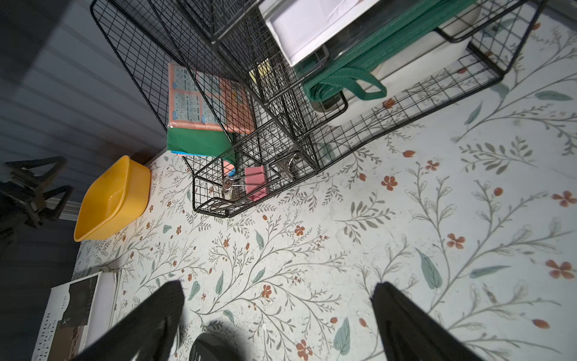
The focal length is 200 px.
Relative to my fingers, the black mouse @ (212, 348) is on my left.
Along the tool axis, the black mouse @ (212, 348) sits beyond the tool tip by 0.081 meters.
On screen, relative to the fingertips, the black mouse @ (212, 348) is lower.
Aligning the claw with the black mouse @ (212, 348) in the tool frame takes 0.090 meters left and 0.220 meters down.
